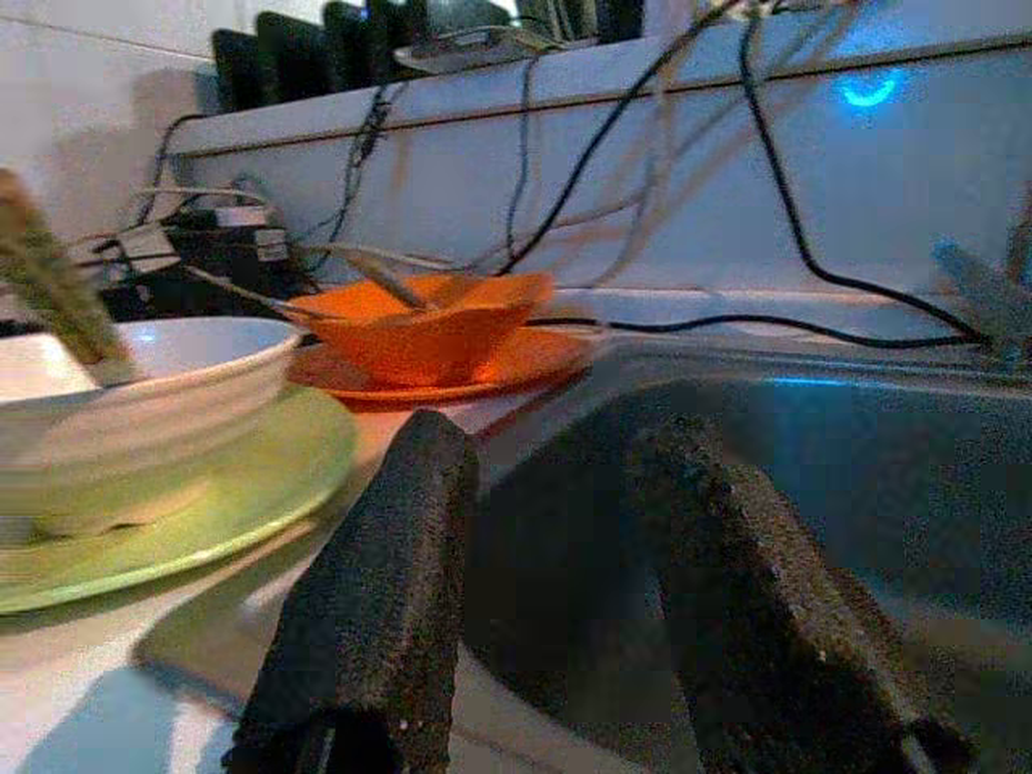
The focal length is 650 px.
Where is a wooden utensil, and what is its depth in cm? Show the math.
Location: (49, 279)
Endpoints: (21, 304), (76, 267)
Span in the image = sqrt((76 - 21)**2 + (304 - 267)**2) = 66 px
Real span ~ 1.7 cm
Depth = focal length * real span / span in the image = 650 * 1.7 / 66 = 16.7 cm
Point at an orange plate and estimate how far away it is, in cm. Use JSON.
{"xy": [491, 368], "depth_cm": 45.3}
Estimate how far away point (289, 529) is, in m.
0.243
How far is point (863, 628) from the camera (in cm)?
6.1
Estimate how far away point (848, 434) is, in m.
0.384
